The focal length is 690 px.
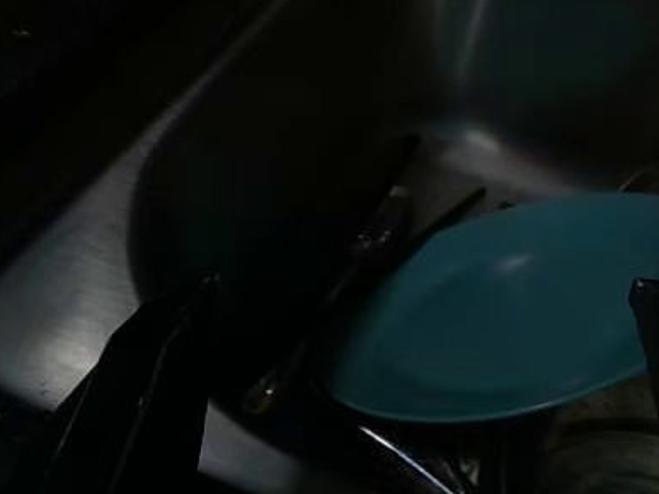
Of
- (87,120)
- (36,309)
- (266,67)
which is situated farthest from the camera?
(266,67)

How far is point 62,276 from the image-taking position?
17.8cm

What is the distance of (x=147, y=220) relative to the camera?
0.20 metres

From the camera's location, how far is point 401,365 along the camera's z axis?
0.36 meters

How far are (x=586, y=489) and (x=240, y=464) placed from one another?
0.835 feet

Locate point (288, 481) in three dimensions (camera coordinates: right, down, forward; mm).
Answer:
(-8, 47, 142)

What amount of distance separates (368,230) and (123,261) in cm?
26.8

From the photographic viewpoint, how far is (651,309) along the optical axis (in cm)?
10.3

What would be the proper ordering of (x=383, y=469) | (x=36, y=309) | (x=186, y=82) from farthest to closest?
(x=383, y=469), (x=186, y=82), (x=36, y=309)

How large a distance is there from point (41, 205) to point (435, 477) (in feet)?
0.80

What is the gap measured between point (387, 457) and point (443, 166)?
0.22 meters

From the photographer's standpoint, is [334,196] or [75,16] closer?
[75,16]

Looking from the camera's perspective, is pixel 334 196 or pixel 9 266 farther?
pixel 334 196

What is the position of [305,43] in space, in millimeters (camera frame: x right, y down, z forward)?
(-11, -94, 311)

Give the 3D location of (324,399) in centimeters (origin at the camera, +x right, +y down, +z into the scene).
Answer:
(-0.3, 7.9, 36.8)

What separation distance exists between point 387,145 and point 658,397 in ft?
1.25

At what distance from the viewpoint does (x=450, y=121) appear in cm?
48.3

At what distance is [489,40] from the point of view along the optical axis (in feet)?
1.42

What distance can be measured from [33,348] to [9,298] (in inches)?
0.63

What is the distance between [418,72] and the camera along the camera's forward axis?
442mm

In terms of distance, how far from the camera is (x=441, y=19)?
1.360 ft

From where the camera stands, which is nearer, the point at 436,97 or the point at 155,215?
the point at 155,215

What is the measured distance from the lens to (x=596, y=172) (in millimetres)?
479
